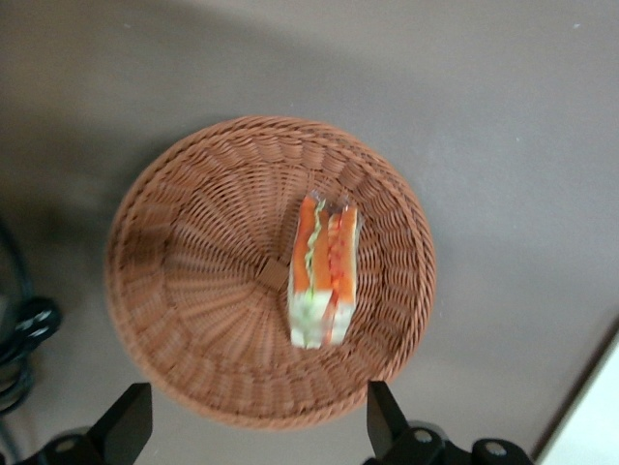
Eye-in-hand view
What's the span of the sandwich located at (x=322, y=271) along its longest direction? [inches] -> 5.1 inches.
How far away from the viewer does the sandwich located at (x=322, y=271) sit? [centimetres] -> 26.6 centimetres.
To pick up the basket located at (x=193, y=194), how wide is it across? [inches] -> 11.3 inches.
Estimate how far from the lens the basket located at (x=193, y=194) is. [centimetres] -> 35.1 centimetres.
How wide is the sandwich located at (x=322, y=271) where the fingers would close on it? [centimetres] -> 4.7 centimetres.
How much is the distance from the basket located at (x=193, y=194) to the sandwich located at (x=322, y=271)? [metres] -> 0.159 metres.
